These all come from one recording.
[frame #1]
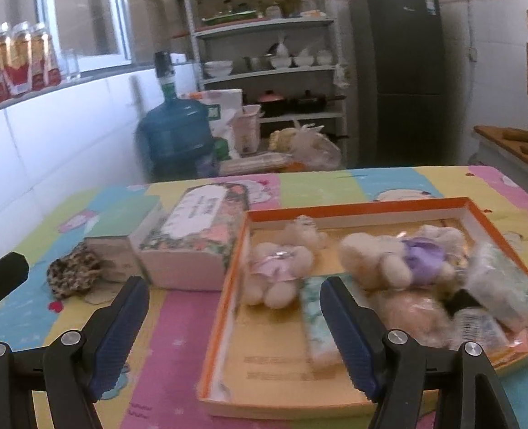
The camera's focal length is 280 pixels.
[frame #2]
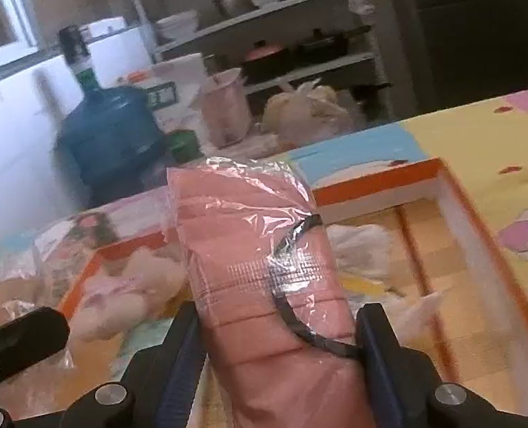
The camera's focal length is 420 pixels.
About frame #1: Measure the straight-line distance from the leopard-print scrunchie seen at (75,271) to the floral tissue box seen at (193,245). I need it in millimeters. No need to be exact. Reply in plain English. Somewhere around 161 mm.
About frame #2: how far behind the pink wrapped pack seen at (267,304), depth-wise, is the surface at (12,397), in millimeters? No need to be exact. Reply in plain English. 30 mm behind.
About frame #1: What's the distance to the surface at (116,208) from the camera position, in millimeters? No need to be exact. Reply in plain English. 304 mm or so.
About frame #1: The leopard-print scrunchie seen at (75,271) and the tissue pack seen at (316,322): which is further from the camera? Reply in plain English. It's the leopard-print scrunchie.
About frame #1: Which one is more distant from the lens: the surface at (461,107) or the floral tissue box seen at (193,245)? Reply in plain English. The more distant is the surface at (461,107).
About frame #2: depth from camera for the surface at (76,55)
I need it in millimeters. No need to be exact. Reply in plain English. It's 954 mm away.
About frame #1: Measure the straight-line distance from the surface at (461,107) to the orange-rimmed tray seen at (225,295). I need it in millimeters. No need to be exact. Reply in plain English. They're about 2111 mm apart.
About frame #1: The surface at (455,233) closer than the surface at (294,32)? Yes
